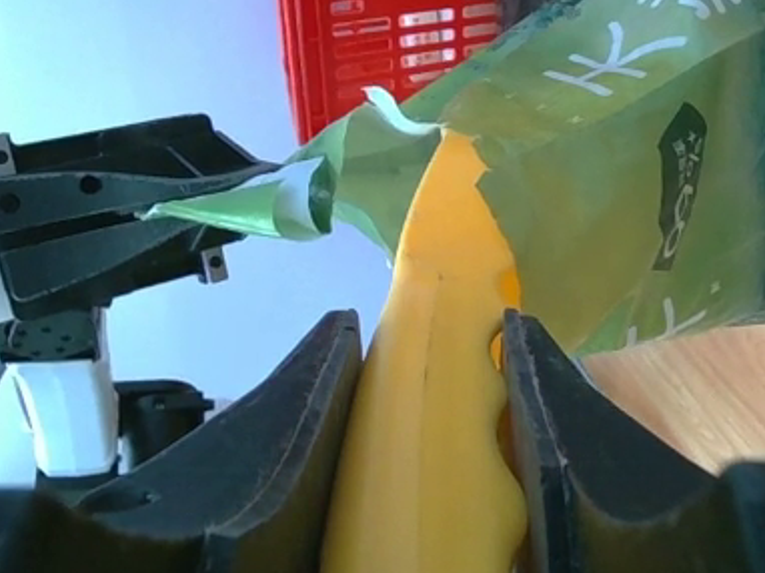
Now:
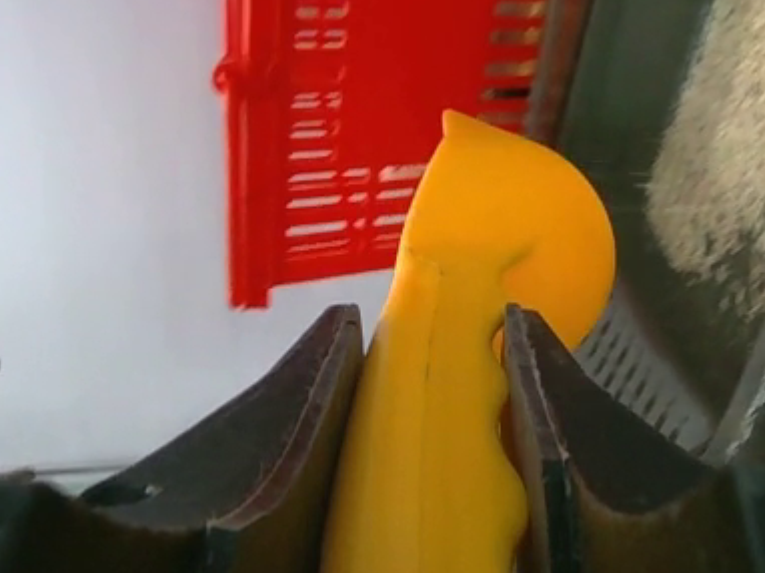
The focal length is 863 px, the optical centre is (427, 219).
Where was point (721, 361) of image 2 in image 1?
hidden
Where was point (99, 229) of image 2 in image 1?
hidden
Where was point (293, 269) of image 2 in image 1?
[343, 105]
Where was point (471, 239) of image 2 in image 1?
moved
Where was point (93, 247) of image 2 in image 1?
hidden
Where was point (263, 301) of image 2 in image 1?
[323, 132]
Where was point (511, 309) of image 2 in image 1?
on the gripper
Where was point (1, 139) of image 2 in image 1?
hidden
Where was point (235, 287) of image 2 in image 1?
[300, 120]
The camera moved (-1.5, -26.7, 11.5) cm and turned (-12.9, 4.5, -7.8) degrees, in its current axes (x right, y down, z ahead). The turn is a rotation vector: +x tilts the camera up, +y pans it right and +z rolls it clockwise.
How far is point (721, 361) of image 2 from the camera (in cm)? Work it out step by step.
Match in image 1: hidden, so can't triangulate
Estimated depth ≈ 42.6 cm
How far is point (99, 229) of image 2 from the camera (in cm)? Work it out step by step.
Match in image 1: hidden, so can't triangulate
Estimated depth ≈ 83.9 cm
